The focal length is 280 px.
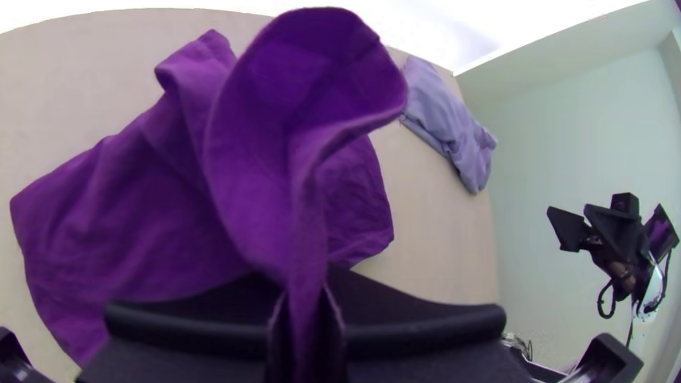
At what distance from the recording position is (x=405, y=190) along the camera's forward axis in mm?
432

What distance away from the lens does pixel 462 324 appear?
0.04 m

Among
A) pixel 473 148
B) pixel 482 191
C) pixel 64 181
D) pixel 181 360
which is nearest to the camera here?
pixel 181 360

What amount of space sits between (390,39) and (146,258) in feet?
1.94

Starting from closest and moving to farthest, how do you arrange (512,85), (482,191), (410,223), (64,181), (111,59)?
(64,181), (111,59), (410,223), (482,191), (512,85)

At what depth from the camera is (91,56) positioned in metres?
0.17

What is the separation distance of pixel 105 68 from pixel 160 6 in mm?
110

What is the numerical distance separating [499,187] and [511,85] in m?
0.66

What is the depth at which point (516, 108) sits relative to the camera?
4.924ft

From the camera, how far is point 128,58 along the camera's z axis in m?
0.20

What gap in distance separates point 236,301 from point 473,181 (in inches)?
23.39

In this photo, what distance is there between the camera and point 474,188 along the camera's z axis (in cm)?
57.1

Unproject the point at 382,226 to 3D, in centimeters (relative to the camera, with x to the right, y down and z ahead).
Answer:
(4.8, 3.9, 31.0)

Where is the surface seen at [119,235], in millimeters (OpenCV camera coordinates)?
(-176, 36, 170)

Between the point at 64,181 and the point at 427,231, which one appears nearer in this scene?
the point at 64,181

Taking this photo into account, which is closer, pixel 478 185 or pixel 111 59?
pixel 111 59

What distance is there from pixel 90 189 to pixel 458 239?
1.900 feet

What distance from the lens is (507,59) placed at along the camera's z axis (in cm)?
114.8

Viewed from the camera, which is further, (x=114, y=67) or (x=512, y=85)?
(x=512, y=85)

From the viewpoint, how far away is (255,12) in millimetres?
313

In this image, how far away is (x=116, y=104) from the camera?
19.3 cm

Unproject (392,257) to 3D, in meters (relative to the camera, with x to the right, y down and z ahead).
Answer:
(0.077, 0.094, 0.389)

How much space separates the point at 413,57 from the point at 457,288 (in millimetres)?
456
